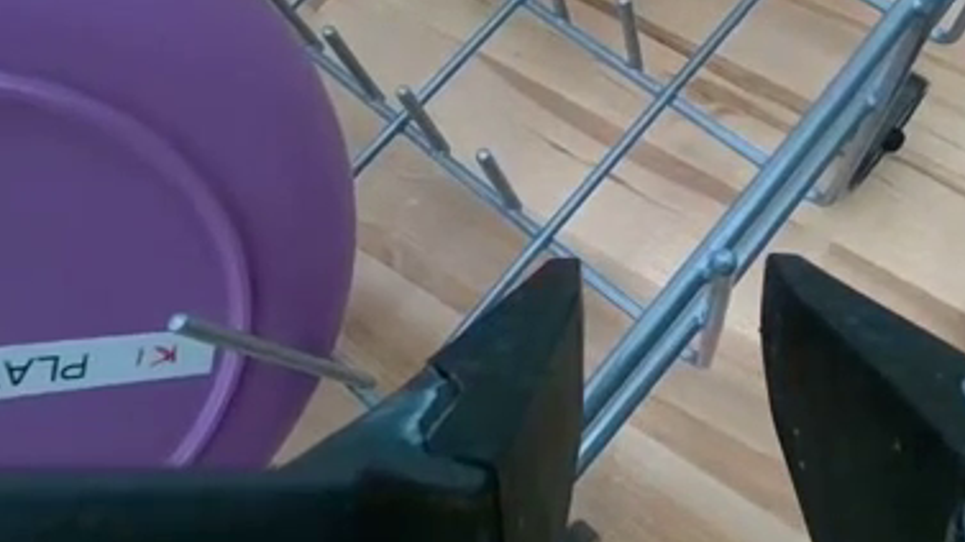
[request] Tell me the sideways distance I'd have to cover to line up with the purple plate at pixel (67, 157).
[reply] Roughly 110mm left for the purple plate at pixel (67, 157).
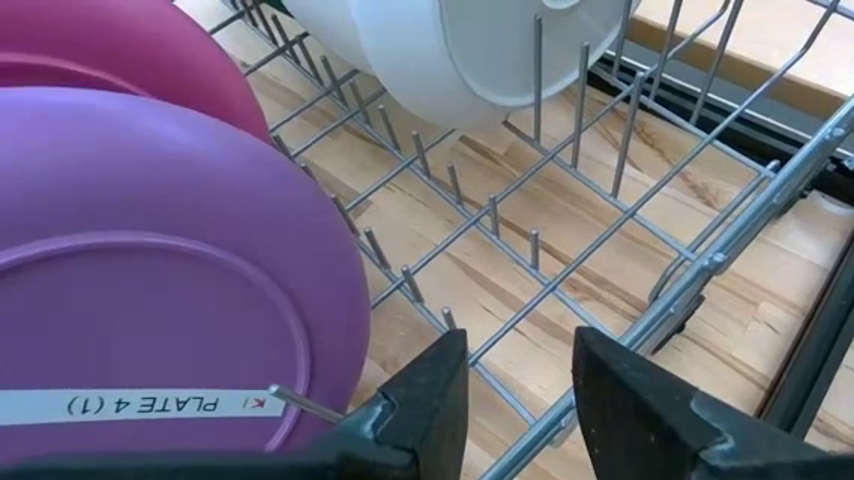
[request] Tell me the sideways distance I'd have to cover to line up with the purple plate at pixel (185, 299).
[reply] Roughly 101mm left for the purple plate at pixel (185, 299).
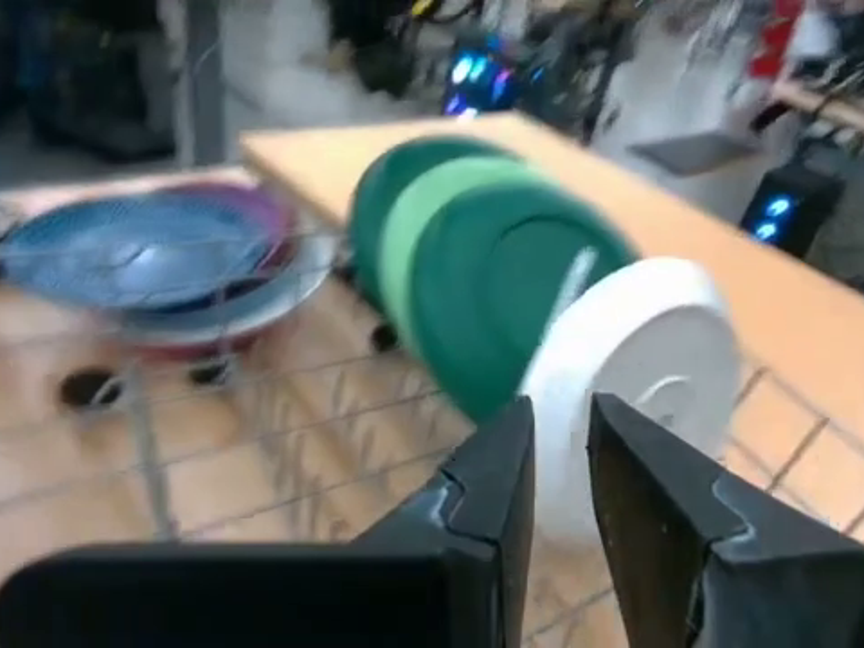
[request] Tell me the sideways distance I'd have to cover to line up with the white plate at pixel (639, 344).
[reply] Roughly 70mm right for the white plate at pixel (639, 344).
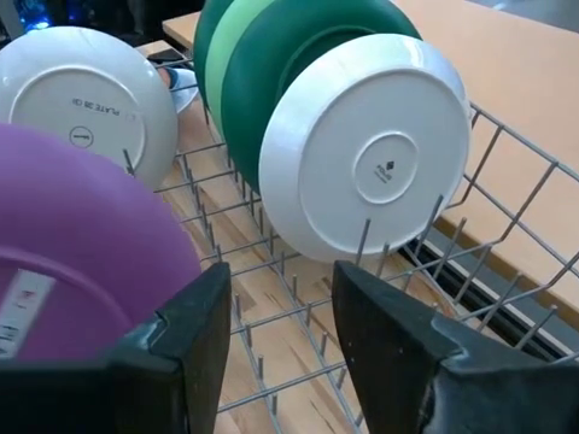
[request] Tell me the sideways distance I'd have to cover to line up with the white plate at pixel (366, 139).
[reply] Roughly 88mm right for the white plate at pixel (366, 139).
